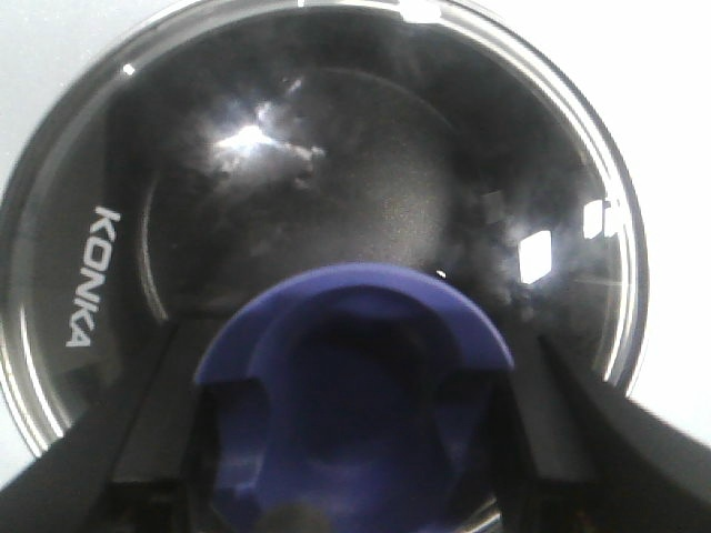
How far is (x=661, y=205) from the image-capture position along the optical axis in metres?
0.243

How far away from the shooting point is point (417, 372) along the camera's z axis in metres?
0.100

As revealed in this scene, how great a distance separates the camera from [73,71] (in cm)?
20.0

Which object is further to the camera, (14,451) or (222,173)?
(14,451)

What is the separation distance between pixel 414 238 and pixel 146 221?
0.107 meters

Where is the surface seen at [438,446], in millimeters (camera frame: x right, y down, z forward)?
(15, 37, 98)

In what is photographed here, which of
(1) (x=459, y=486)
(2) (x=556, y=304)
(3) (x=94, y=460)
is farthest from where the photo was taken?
(2) (x=556, y=304)

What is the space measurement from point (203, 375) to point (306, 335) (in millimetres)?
19

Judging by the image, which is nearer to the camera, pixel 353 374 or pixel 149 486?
pixel 149 486

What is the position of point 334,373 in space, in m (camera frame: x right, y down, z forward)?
(-0.004, 0.025, 0.101)

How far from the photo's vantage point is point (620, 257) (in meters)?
0.182

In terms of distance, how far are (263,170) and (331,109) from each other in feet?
0.115

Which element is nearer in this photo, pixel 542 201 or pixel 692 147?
pixel 542 201

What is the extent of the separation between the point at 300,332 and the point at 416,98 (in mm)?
141

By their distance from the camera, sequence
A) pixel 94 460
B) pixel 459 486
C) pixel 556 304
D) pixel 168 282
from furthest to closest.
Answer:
pixel 168 282 > pixel 556 304 > pixel 459 486 > pixel 94 460

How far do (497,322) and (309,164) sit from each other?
0.313ft

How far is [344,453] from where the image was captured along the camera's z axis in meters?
0.103

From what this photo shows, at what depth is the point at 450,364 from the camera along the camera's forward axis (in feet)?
0.307

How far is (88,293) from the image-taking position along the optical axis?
0.187m

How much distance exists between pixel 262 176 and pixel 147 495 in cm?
15.1

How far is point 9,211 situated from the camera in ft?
0.531

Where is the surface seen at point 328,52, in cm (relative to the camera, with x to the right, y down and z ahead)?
(-1.0, -6.9, 19.9)

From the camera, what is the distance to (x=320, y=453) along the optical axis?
0.102 m
